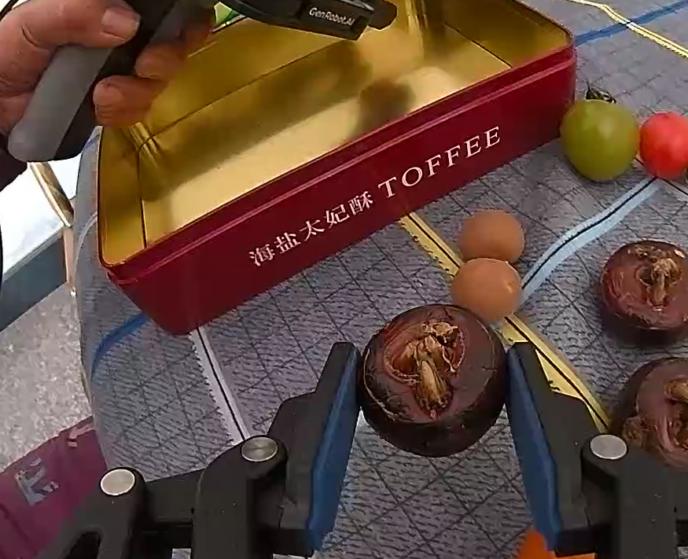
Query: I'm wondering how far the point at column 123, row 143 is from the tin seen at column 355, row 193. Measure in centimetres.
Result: approx 18.4 centimetres
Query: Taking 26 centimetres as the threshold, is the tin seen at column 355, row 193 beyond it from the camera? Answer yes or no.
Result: No
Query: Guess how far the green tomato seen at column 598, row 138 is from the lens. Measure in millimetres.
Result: Around 176 millimetres.
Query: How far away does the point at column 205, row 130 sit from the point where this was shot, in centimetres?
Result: Its depth is about 30.7 centimetres.
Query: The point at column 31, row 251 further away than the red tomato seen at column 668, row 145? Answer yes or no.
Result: Yes
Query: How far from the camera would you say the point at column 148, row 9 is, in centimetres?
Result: It's about 15.0 centimetres away.
